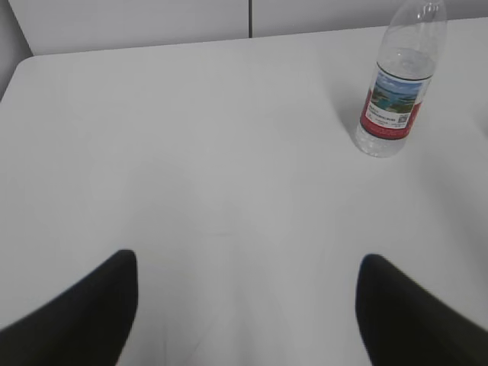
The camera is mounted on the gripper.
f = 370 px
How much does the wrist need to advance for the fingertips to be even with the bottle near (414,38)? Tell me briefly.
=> 12.0 inches from the fingertips.
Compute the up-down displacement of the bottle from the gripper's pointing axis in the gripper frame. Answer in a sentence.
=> It's 2.4 inches up.
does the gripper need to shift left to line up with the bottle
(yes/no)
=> no
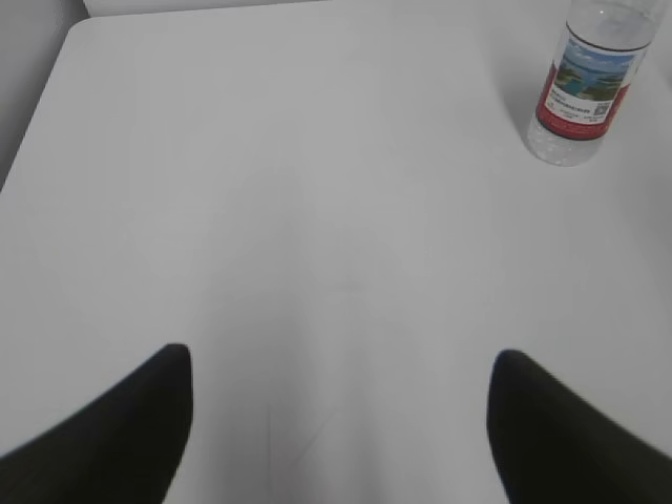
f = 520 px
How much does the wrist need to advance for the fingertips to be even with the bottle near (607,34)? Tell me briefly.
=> 11.3 inches from the fingertips.
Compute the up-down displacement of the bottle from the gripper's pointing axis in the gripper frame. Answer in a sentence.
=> It's 2.9 inches up.
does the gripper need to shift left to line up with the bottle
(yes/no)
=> no
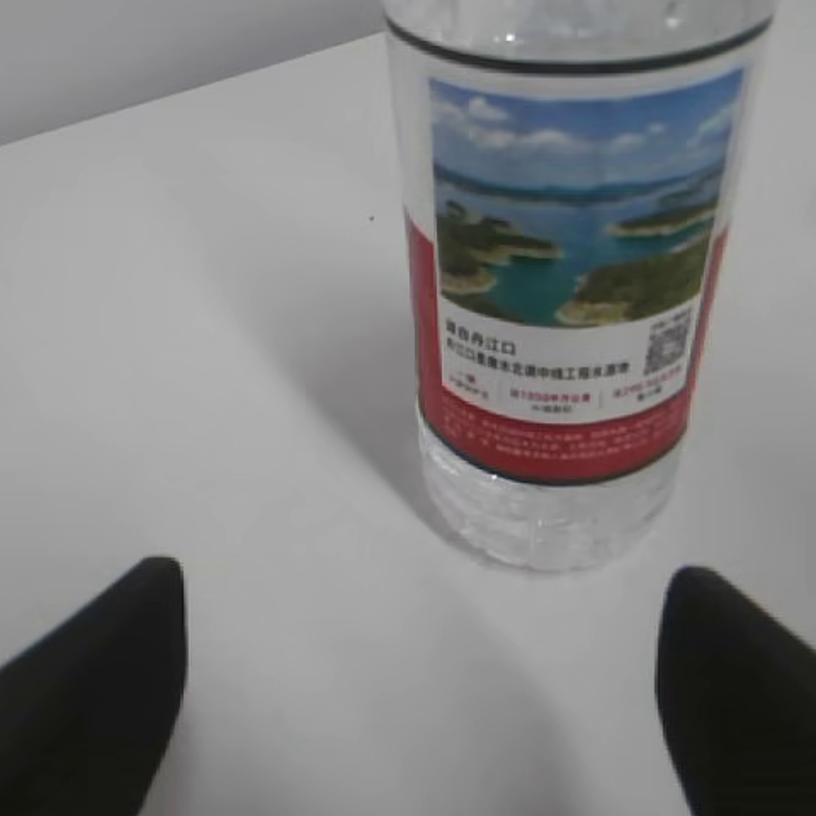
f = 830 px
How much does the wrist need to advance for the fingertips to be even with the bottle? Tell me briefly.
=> 1.0 inches from the fingertips.
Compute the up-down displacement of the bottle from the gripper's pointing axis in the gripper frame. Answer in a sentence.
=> It's 2.5 inches up.
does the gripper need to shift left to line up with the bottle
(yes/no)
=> no
